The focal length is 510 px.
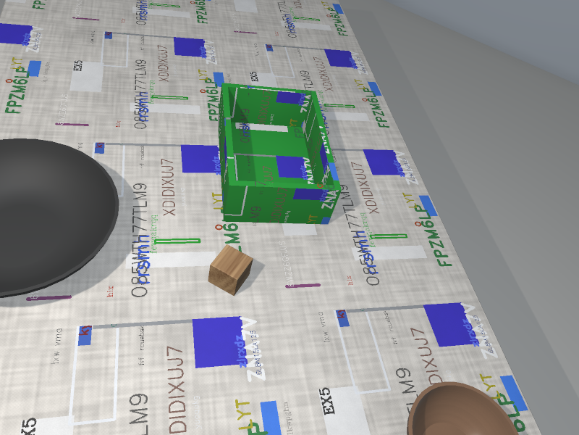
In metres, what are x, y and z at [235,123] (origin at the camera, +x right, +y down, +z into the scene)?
(-0.065, -0.112, 0.613)

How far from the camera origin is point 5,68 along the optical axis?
601 mm

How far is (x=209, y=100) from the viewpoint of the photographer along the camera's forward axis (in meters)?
0.637

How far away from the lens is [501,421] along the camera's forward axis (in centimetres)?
40.2

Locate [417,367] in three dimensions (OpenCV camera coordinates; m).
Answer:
(0.113, 0.133, 0.451)

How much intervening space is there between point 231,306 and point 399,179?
27.0 centimetres

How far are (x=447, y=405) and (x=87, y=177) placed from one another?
1.244 feet

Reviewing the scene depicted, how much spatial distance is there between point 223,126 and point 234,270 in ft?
0.580

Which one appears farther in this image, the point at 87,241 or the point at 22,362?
the point at 87,241

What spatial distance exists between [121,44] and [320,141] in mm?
321

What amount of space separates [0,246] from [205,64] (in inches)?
14.21

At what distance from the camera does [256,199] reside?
49.6cm

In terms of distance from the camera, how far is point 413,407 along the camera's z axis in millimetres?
389

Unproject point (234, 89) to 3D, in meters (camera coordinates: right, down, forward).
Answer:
(-0.062, -0.145, 0.578)

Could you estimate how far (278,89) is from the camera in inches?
23.21

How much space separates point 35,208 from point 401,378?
1.203ft

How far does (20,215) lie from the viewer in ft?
1.536

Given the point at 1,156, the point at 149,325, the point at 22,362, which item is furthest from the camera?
the point at 1,156

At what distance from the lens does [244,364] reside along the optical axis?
0.422m

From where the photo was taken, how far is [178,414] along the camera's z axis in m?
0.386

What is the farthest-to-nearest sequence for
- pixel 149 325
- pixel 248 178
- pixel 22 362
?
pixel 248 178 → pixel 149 325 → pixel 22 362

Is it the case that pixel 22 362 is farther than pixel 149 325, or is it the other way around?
pixel 149 325
